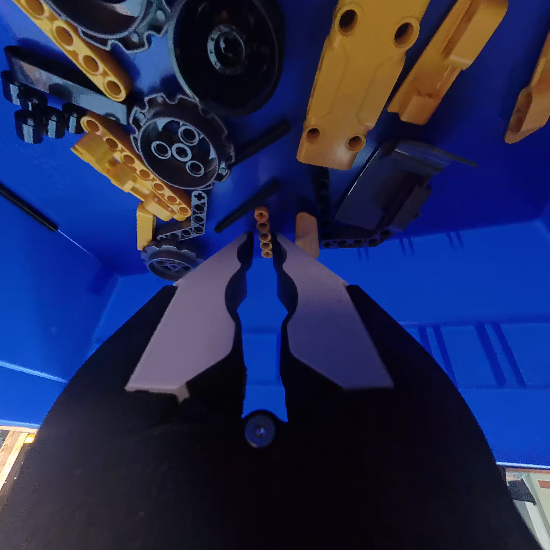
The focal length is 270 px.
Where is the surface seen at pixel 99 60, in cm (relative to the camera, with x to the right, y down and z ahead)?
(-5.5, -6.8, 7.9)

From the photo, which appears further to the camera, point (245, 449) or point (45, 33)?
point (45, 33)

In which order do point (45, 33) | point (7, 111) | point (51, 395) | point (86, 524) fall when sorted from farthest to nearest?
point (51, 395) → point (7, 111) → point (45, 33) → point (86, 524)

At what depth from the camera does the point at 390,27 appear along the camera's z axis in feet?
0.231

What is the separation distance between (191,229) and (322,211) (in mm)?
71

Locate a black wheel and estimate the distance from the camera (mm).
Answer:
(226, 44), 73 mm

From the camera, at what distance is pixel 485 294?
127mm

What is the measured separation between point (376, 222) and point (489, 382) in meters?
0.082

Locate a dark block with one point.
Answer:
(386, 192)

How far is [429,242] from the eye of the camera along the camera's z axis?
146 millimetres

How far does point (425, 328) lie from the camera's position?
0.129 m

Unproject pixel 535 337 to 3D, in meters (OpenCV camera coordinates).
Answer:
(0.108, 0.025, 0.115)

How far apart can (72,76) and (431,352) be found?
177mm

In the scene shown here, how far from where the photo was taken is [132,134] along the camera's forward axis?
0.321 feet

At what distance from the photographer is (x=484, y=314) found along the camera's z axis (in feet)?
0.407

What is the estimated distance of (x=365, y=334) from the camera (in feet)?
0.260

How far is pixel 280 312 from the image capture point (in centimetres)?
15.5

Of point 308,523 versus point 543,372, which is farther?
point 543,372

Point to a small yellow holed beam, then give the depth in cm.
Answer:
(264, 235), 14.7 cm

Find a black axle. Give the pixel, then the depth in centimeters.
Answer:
[247,206], 13.3 centimeters

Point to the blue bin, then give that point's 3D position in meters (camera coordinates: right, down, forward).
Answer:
(430, 288), at (0.078, 0.006, 0.136)

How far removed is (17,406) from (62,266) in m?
0.077
